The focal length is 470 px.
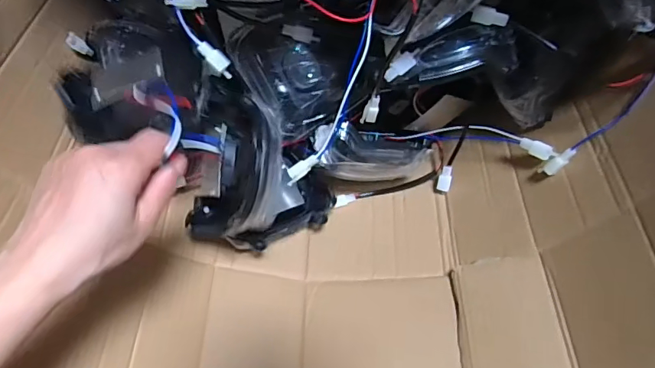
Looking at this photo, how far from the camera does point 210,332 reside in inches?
18.17

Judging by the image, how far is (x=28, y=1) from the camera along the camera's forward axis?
0.42 meters

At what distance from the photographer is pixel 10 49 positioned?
0.41 meters

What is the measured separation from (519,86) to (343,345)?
0.31 meters

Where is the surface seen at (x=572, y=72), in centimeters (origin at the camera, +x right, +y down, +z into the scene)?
(21.9, -10.0, 43.0)

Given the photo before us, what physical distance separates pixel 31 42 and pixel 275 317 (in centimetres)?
35.5

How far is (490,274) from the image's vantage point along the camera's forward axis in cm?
47.1

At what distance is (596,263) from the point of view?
399 millimetres

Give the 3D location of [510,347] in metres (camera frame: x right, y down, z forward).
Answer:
(0.164, 0.147, 0.428)

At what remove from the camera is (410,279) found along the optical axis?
513mm

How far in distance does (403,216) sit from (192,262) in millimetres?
249

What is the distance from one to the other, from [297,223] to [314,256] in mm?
46

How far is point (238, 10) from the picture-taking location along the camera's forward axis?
49.7 centimetres

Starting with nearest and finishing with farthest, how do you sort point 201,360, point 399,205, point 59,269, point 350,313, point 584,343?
1. point 59,269
2. point 584,343
3. point 201,360
4. point 350,313
5. point 399,205

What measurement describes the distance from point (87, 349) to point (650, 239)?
1.501 ft

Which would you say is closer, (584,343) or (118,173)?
(118,173)

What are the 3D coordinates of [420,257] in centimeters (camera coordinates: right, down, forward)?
(10.3, 8.2, 52.8)

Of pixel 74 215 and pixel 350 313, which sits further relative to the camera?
pixel 350 313

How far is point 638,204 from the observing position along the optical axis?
1.255ft

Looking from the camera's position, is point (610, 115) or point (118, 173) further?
point (610, 115)

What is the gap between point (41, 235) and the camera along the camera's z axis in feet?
0.80

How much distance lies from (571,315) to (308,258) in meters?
0.27

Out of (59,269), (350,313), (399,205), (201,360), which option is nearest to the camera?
(59,269)
